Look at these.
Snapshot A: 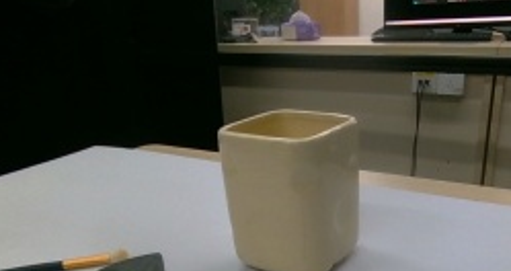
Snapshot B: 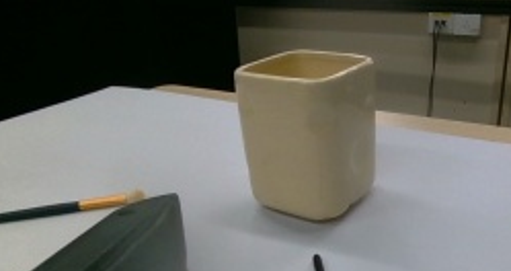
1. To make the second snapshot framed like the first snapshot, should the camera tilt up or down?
Up
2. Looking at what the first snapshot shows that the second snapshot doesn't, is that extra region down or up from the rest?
Up
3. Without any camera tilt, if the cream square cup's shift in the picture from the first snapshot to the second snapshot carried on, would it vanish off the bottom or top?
Top
